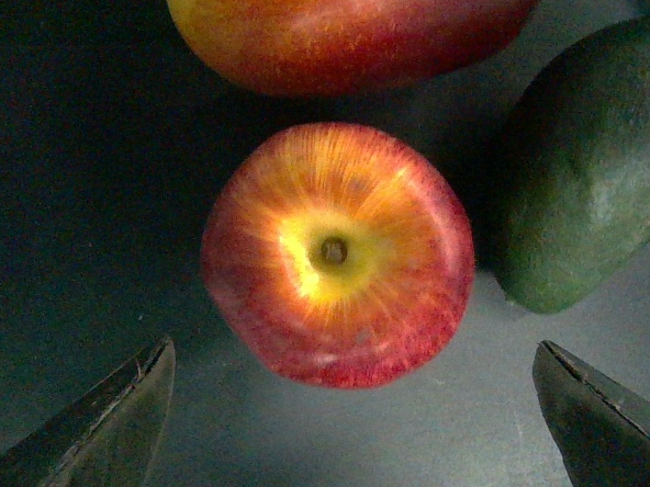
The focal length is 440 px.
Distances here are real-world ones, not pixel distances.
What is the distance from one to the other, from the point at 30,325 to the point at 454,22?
0.617 ft

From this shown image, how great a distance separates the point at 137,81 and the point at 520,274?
16.5cm

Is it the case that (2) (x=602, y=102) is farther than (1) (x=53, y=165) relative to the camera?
No

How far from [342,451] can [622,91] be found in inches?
6.02

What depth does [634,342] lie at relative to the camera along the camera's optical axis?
0.17 meters

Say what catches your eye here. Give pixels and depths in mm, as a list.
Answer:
- dark green fruit (586, 174): 122 mm
- apple (338, 252): 109 mm
- long red-yellow fruit (350, 33): 111 mm

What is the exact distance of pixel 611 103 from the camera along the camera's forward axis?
0.12m

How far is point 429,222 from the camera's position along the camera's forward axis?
107 mm

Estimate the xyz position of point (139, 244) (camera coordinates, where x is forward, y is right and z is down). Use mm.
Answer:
(176, -75, 0)

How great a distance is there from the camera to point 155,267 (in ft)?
0.58

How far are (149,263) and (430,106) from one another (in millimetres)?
130

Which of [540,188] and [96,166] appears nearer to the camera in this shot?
[540,188]

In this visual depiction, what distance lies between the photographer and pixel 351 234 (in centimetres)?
10.8

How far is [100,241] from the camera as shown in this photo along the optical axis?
0.18m

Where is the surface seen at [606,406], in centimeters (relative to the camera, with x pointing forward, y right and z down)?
(7.8, 5.0, 2.9)

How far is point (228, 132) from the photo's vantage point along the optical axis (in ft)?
0.58

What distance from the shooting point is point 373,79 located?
12.6cm
